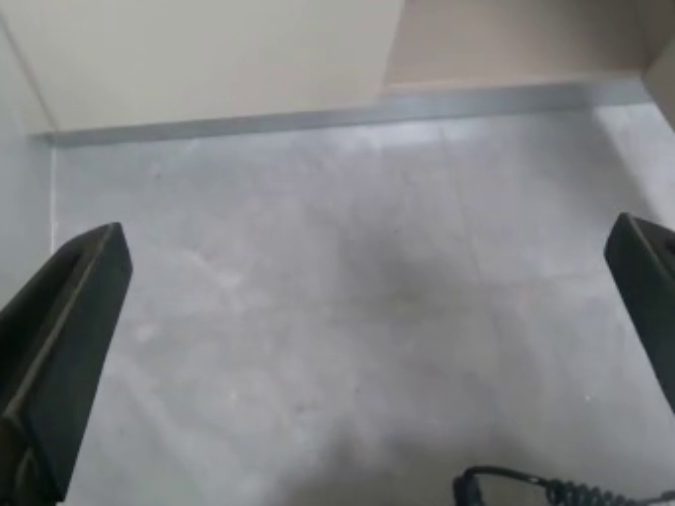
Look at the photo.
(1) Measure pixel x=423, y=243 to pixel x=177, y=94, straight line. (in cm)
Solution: Approx. 36.9cm.
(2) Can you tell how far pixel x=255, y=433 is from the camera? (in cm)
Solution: Approx. 75.3cm.
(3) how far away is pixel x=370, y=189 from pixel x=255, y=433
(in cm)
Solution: Approx. 36.3cm.
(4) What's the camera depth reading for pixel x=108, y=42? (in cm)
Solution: Approx. 64.8cm.
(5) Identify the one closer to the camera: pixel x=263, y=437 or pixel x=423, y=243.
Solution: Pixel x=263, y=437.
